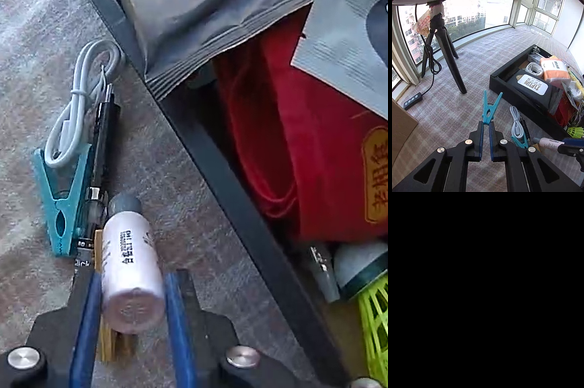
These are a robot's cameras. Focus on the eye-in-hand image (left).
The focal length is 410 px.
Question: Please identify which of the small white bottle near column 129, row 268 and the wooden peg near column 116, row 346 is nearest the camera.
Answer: It looks like the small white bottle is nearer.

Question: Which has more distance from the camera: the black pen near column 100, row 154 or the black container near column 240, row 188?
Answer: the black pen

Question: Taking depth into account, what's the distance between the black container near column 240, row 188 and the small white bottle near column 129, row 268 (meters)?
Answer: 0.045 m

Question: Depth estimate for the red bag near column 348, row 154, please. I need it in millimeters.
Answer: 117 mm or so.

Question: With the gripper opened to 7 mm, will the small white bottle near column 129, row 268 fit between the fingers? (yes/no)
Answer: No.

